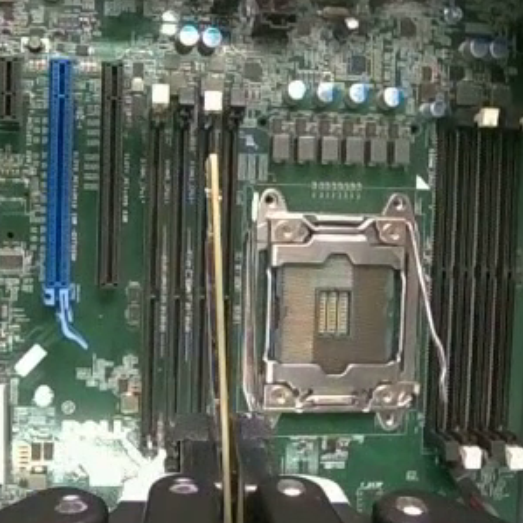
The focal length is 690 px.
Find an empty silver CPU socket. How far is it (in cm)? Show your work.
Position in the image: (331, 315)
Edges: (330, 412), (335, 214)
Span in the image = √((335 - 330)² + (412 - 214)²) = 198 px
Real span ≈ 8.4 cm
Depth = focal length × real span / span in the image = 690 × 8.4 / 198 = 29.3 cm
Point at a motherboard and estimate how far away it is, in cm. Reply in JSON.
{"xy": [4, 235], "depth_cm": 28.0}
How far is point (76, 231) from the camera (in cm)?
28.3
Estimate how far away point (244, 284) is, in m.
0.290
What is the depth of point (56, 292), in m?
0.273
